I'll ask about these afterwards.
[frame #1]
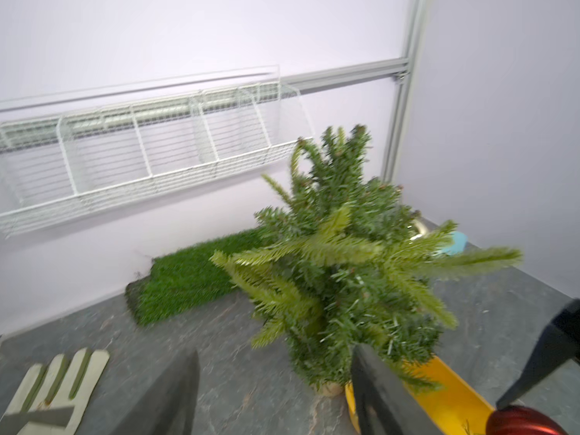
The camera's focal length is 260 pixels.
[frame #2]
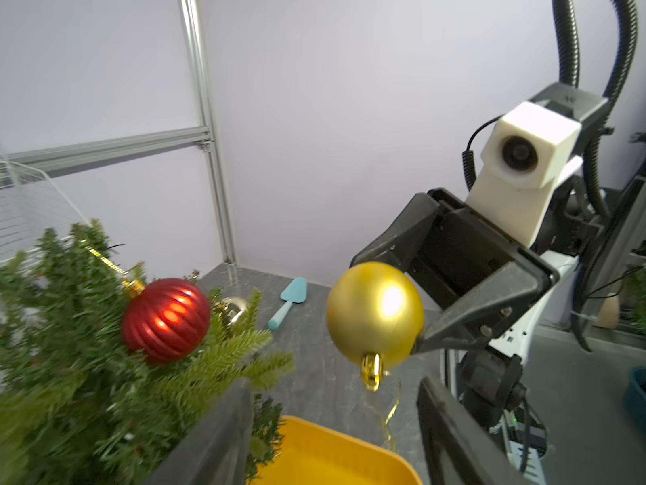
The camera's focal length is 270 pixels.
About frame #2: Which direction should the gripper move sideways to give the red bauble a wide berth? right
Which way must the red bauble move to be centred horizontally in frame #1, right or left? left
